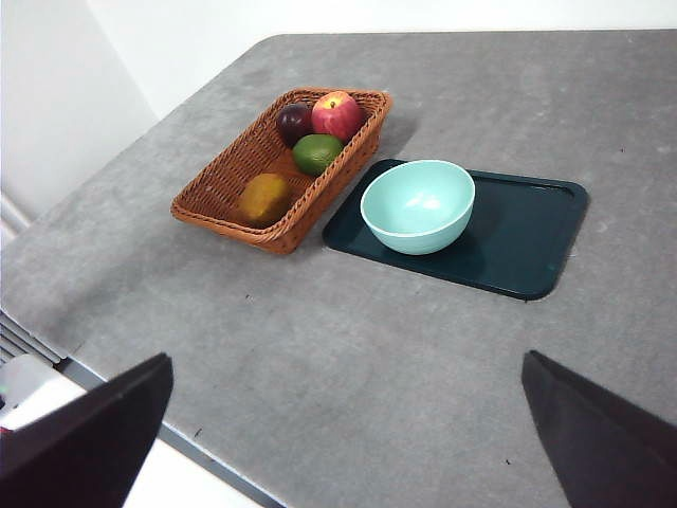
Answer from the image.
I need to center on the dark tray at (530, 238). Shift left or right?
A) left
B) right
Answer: B
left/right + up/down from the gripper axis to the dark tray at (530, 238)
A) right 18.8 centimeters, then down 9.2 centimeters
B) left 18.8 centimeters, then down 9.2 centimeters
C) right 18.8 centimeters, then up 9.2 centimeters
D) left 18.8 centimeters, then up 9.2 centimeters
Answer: A
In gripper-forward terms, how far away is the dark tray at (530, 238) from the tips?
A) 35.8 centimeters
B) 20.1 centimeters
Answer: A
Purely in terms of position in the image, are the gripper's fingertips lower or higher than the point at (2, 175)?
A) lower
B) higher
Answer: A
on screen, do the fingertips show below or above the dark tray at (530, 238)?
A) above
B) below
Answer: B
